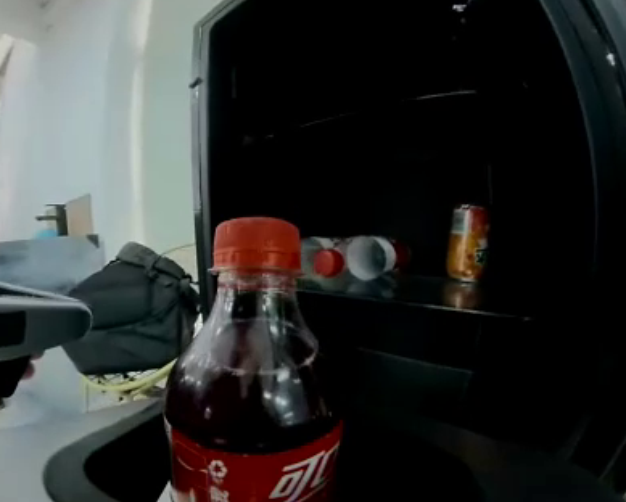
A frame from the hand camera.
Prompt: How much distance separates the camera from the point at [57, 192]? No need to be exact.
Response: 0.88 metres

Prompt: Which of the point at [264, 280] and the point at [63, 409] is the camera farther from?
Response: the point at [63, 409]

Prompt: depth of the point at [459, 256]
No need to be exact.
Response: 0.36 metres

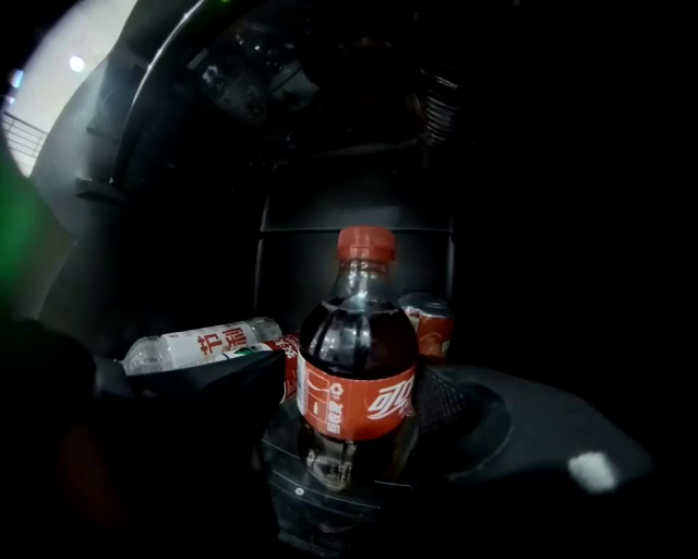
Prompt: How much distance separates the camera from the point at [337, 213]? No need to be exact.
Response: 0.21 metres

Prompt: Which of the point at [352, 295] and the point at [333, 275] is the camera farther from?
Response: the point at [333, 275]

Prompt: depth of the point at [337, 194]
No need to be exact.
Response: 0.22 metres

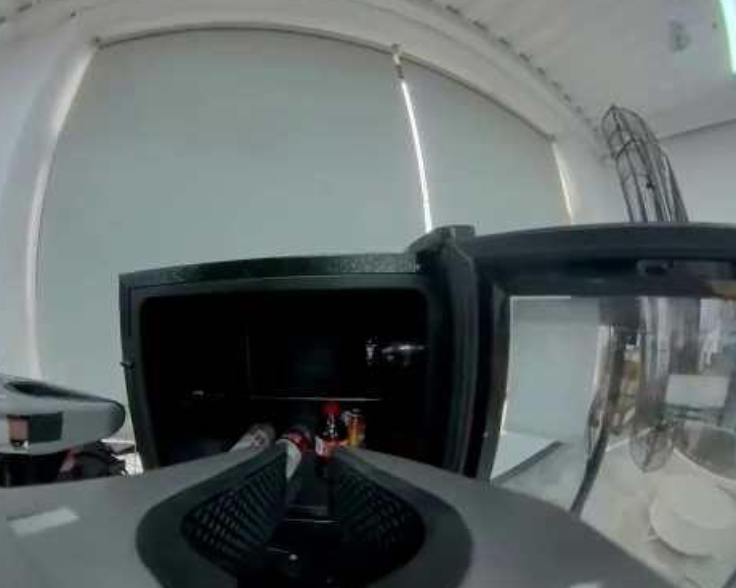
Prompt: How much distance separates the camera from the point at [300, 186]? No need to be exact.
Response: 0.92 metres

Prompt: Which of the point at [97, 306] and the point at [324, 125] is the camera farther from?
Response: the point at [324, 125]

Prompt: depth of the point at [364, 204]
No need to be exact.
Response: 1.03 metres

